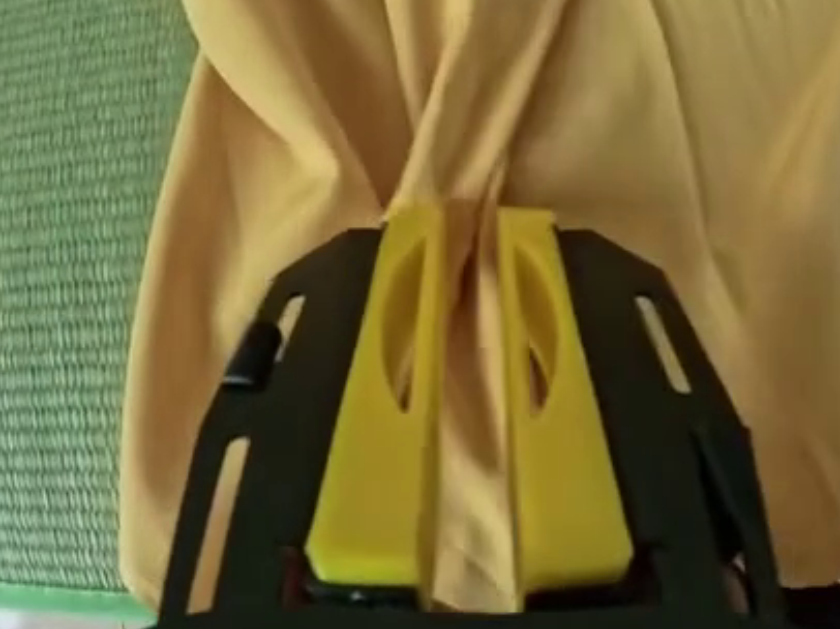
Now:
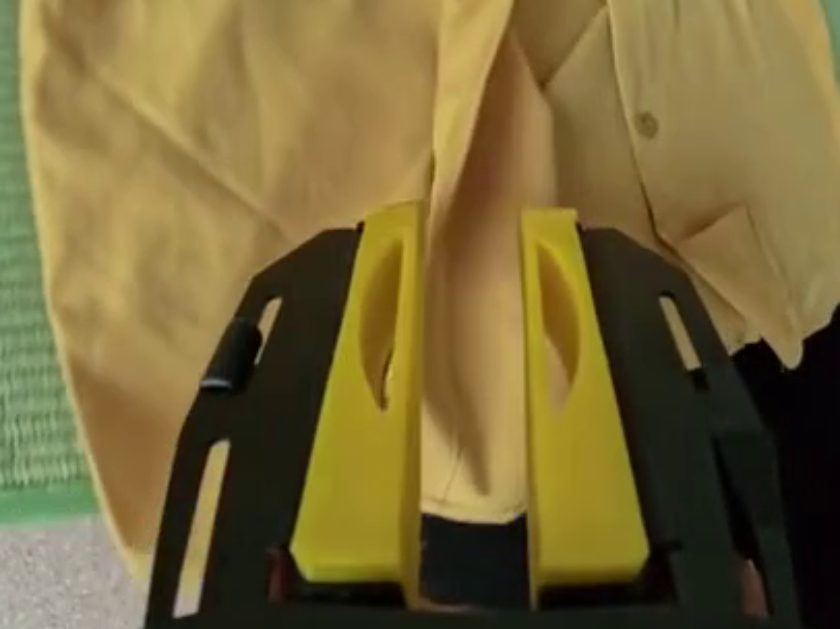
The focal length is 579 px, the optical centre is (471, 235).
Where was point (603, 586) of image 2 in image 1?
on the gripper
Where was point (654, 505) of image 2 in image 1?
on the gripper
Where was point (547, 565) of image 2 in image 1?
on the gripper
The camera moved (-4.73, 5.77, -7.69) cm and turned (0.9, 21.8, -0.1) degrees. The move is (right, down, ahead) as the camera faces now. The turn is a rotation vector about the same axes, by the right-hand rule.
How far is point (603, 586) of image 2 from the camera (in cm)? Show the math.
Match in image 1: it moves with the camera, so can't triangulate
Estimated depth ≈ 6.1 cm
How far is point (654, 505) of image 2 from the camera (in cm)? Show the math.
Match in image 1: it moves with the camera, so can't triangulate
Estimated depth ≈ 6.7 cm
